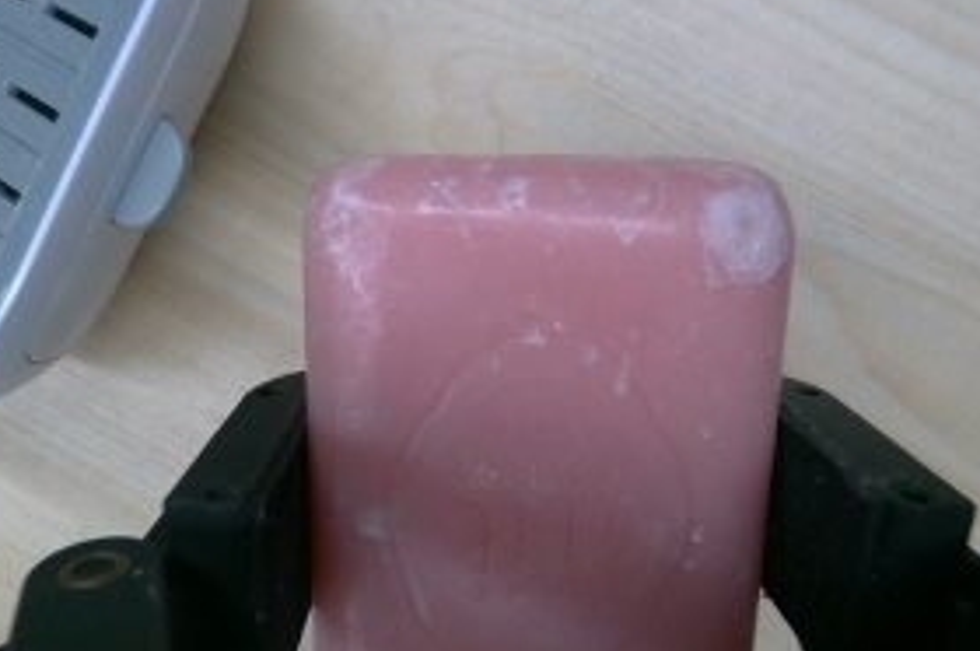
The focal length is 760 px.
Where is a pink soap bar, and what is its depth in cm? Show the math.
Pixel: (551, 292)
Endpoints: (313, 476), (768, 476)
Apparent span = 768 − 313 = 455 px
True span ≈ 4.6 cm
Depth = focal length × true span / apparent span = 760 × 4.6 / 455 = 7.7 cm
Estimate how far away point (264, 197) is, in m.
0.180
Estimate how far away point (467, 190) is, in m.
0.072
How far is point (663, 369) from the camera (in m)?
0.072
